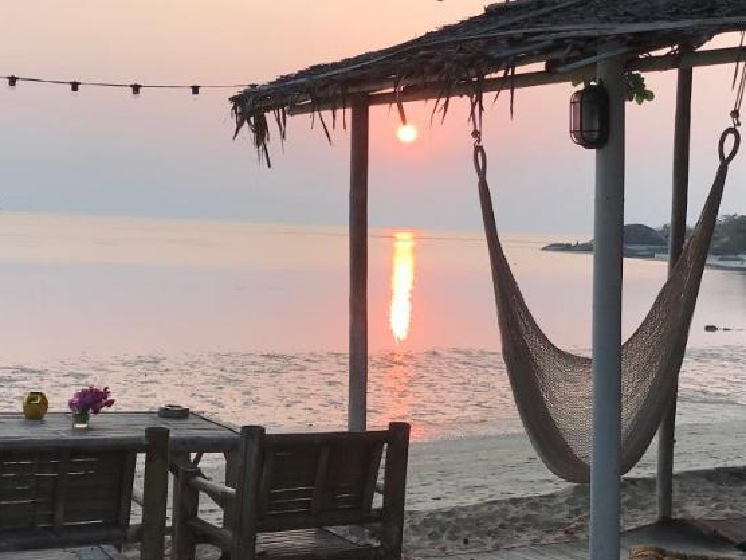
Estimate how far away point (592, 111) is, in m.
3.305
